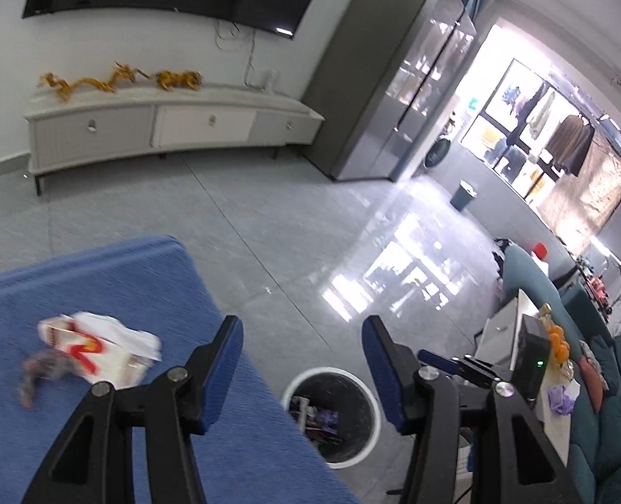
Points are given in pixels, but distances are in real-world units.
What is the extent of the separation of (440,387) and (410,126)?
2.334 meters

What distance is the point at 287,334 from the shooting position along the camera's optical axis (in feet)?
3.058

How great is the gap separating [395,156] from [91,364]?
96.87 inches

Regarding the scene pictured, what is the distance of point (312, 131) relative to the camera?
1.811m

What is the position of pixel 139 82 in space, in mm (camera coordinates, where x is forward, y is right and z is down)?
(944, -827, -827)

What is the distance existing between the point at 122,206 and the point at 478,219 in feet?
12.688

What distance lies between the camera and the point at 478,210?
10.472 ft

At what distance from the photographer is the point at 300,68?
1.620m

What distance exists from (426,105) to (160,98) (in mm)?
1923

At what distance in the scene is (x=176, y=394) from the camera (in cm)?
6.2

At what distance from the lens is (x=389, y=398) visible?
0.245 feet

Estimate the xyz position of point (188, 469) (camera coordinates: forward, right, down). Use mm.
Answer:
(41, -26, 47)

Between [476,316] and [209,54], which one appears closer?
[209,54]

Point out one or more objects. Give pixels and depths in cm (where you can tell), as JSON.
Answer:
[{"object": "teal sofa", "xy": [605, 417]}, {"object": "cluttered side table", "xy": [501, 332], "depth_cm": 97.5}, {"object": "grey cabinet", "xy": [395, 82], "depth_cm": 142.2}, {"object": "white-rimmed trash bin", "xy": [334, 417], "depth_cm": 64.7}, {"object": "blue-covered table", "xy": [6, 448]}, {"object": "small dark scrap", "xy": [41, 367]}]

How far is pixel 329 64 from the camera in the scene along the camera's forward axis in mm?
1607

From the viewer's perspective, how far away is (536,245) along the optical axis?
2.756 m

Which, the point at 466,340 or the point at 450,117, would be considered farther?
the point at 450,117

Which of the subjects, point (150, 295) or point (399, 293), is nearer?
point (150, 295)
